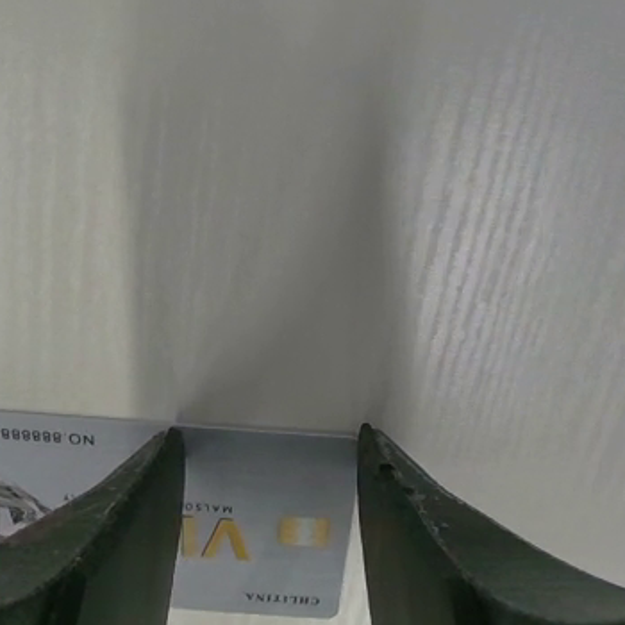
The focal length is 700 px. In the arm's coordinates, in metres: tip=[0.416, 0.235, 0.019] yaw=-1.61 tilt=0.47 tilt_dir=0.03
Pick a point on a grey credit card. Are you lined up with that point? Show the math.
Grey credit card: pixel (270, 495)
Going straight down, the gripper lands at: (269, 443)
Gap right in the picture ~ 0.001 m
Gap up in the picture ~ -0.013 m
Picture right, in the arm's axes = (cos(yaw), sin(yaw)) = (cos(-1.61), sin(-1.61)) = (-0.039, -0.999)
Picture up, in the arm's axes = (-sin(yaw), cos(yaw)) = (0.999, -0.039)
Move = gap right * picture right + gap up * picture up = 0.001 * (-0.039, -0.999) + (-0.013) * (0.999, -0.039) = (-0.013, 0.000) m
Target = tip + move = (0.416, 0.235) + (-0.013, 0.000) = (0.403, 0.235) m
Distance to move = sqrt((-0.013)**2 + 0.000**2) = 0.013 m
Lined up (within 0.02 m)? 0.013 < 0.02, so yes
